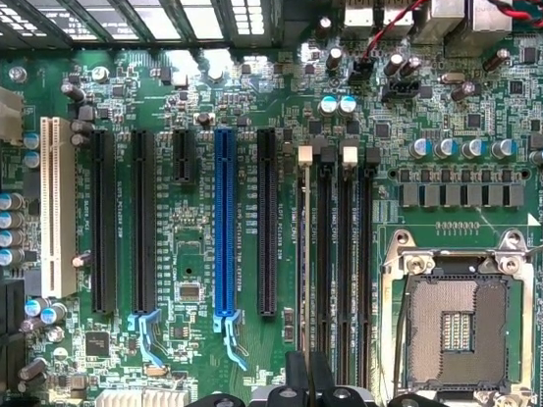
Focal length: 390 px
the spot at pixel <358, 133> camera depth: 194 mm
lens-to-spot at pixel <441, 68> distance: 194 mm
the spot at pixel <512, 373> depth (from camera): 189 mm
the spot at pixel <353, 324> distance from viewpoint: 191 mm
the spot at pixel <385, 92> distance to camera: 190 mm
3D dist the spot at pixel <512, 373> to the spot at pixel <385, 92>: 155 mm
